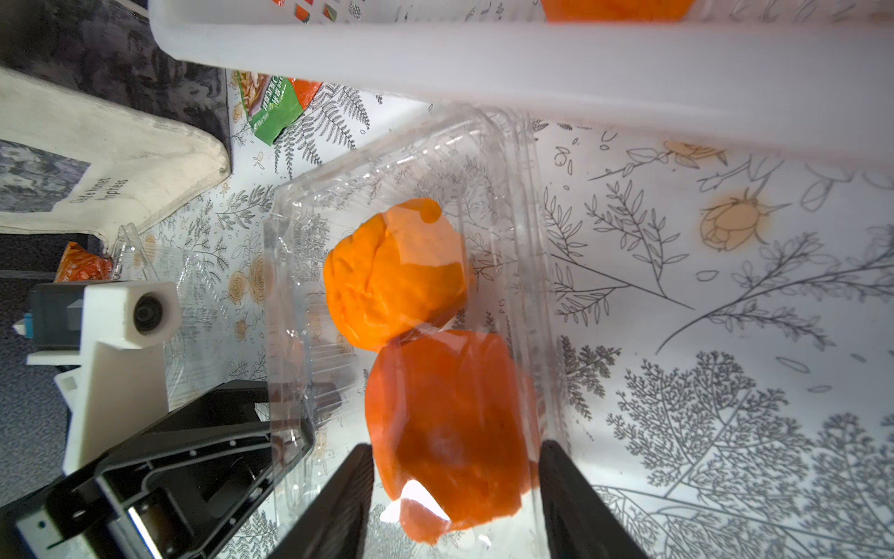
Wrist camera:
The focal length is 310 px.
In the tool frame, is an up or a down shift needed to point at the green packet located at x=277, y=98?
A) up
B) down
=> A
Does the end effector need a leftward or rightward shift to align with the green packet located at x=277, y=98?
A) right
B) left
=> B
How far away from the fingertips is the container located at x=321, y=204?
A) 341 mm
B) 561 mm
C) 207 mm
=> C
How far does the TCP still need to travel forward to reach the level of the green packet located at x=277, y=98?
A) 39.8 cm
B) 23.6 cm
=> B
